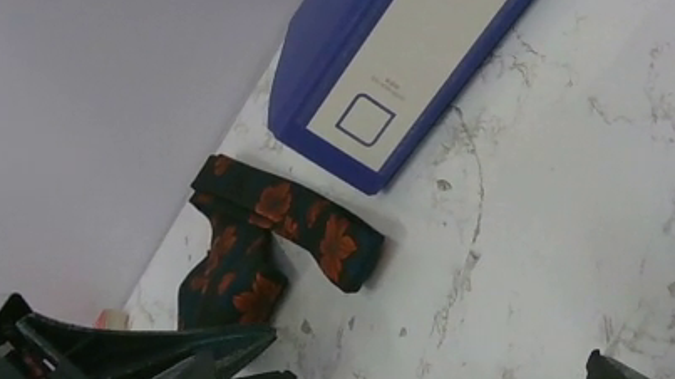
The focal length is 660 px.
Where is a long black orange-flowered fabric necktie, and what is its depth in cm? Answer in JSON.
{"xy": [237, 285], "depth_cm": 42.1}
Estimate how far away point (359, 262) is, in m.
0.347
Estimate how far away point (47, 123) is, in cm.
59.1
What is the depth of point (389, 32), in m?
0.326
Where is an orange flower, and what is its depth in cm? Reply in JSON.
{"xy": [337, 247], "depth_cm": 35.8}
